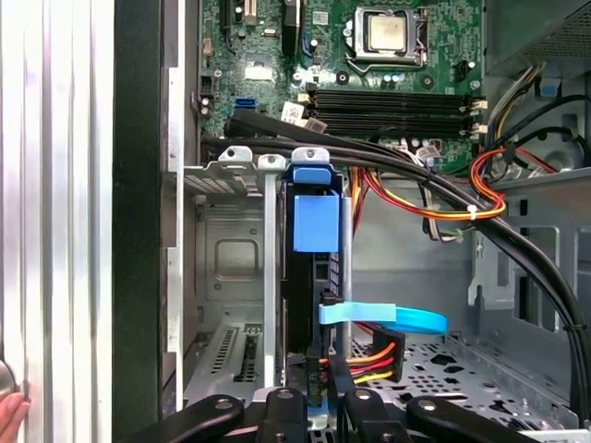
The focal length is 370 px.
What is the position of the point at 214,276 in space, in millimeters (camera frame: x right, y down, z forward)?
(-71, 44, 319)

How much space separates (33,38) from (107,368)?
29.4cm

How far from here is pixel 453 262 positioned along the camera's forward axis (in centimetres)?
34.0

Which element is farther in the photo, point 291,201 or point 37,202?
point 37,202

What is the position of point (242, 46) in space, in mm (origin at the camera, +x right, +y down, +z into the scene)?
(-45, -153, 308)

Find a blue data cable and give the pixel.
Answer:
(388, 318)

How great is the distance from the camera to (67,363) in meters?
0.32

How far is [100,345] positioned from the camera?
0.32m

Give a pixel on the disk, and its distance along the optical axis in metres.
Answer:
[300, 299], 0.173 metres

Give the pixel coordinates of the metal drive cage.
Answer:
(223, 268)

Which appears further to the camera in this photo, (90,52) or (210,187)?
(90,52)

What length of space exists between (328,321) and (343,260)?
34mm

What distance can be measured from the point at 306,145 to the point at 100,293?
222 millimetres

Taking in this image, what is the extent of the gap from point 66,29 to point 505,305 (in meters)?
0.43

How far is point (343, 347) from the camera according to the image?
179 mm

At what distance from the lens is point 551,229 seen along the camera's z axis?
0.797ft

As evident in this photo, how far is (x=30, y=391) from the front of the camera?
31.3cm

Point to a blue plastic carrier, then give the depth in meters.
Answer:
(316,222), 0.169 meters

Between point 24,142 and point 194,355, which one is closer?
point 194,355

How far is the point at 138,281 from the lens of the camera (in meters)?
0.15

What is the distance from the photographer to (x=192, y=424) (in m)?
0.09
